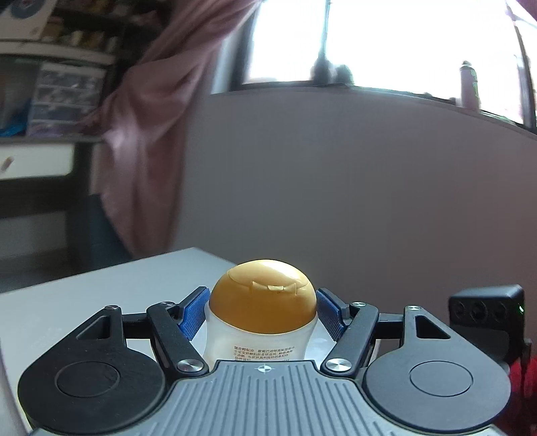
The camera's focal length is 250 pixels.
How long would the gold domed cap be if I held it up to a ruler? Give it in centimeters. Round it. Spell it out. Six centimetres.
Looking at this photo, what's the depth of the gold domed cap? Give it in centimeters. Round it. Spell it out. Twelve centimetres.
